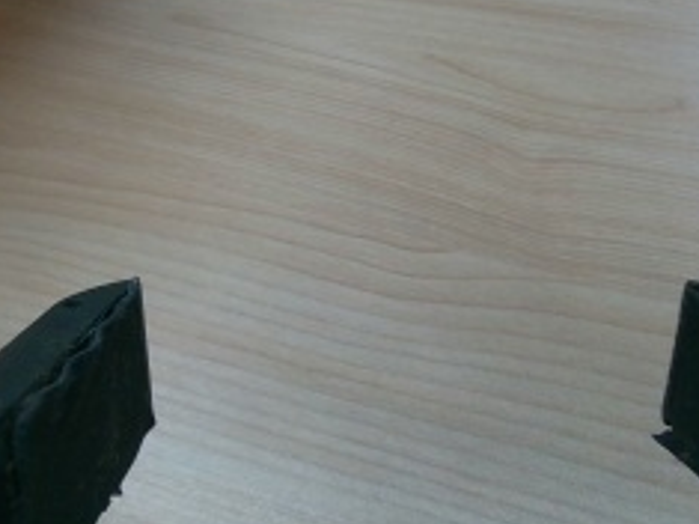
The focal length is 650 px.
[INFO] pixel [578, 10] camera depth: 0.28 metres
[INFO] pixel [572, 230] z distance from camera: 0.20 metres
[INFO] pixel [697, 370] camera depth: 0.09 metres
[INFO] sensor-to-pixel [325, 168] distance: 0.22 metres
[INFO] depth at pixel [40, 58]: 0.27 metres
